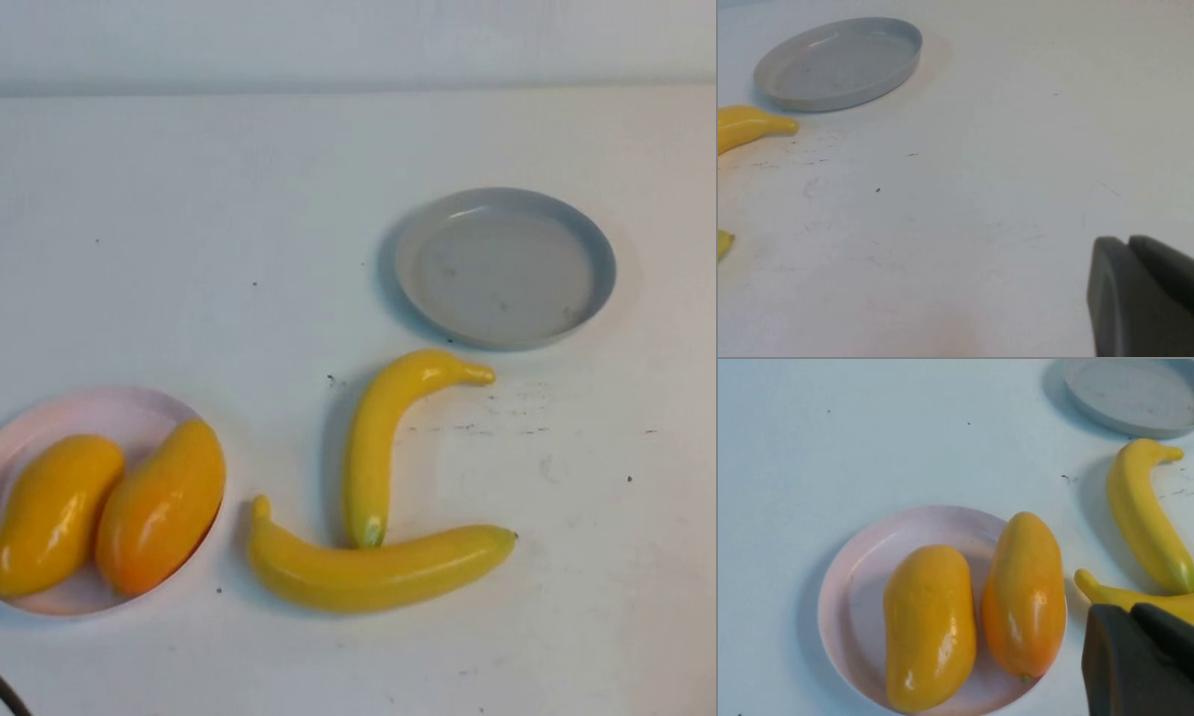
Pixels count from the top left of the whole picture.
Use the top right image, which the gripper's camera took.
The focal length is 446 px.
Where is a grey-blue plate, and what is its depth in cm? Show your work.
Pixel: (836, 59)
Opposite edges: (754, 85), (921, 46)
Size in the image = √((921 - 754)² + (85 - 46)²) = 171 px
Actual size ≈ 17.8 cm
Distance from the camera = focal length × actual size / size in the image = 446 × 17.8 / 171 = 46.4 cm
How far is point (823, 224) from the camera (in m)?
0.317
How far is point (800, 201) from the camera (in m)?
0.337
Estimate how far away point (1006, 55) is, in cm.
47.8
